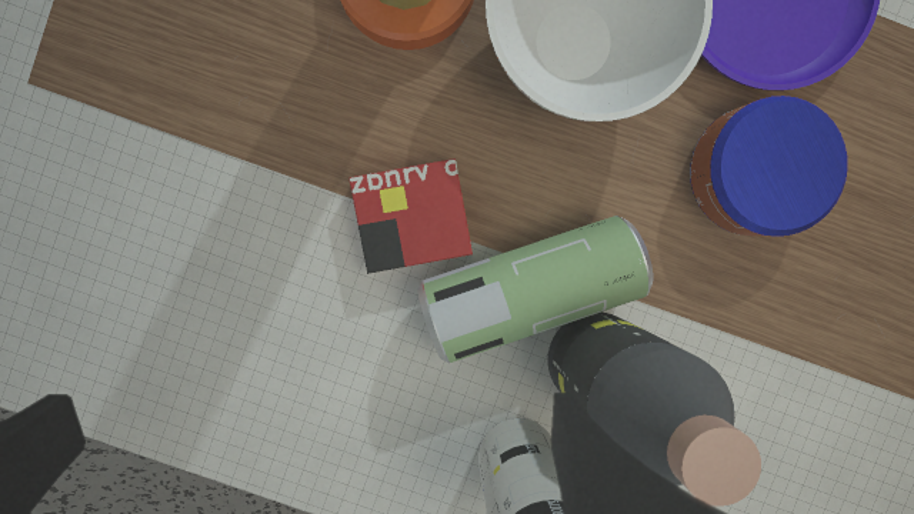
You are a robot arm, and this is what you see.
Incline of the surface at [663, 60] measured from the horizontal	61°
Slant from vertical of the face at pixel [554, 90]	37°
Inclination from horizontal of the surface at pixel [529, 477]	90°
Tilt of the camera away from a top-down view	4°
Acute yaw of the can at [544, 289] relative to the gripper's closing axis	18°
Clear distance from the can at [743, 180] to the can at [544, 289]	0.06 meters
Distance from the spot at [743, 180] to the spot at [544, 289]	0.14 meters
